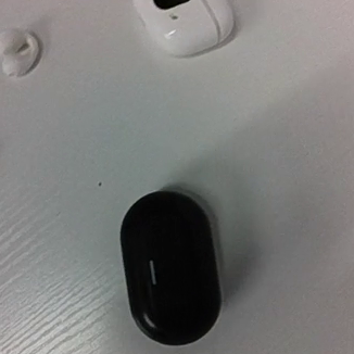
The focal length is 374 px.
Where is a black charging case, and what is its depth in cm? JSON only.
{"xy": [171, 266], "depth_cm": 15.0}
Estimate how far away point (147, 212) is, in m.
0.155
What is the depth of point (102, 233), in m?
0.172
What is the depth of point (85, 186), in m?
0.173
